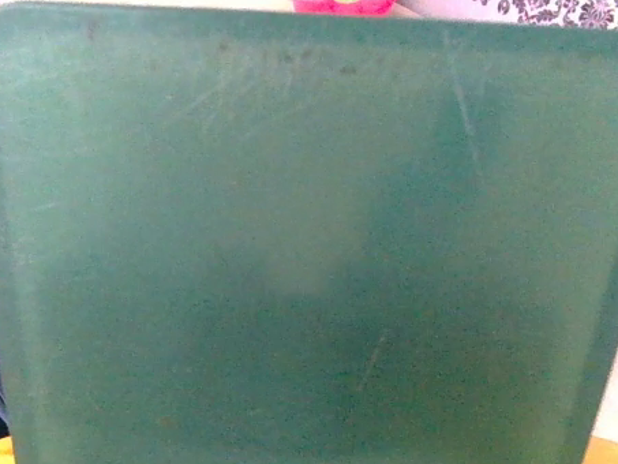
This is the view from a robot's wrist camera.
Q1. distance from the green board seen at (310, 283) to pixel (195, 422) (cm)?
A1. 2.2

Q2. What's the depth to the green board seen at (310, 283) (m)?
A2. 0.057

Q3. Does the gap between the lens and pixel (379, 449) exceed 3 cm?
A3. Yes

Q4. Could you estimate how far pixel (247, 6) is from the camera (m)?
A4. 0.638

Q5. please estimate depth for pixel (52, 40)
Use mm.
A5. 50

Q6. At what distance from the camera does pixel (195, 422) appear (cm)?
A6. 6.1

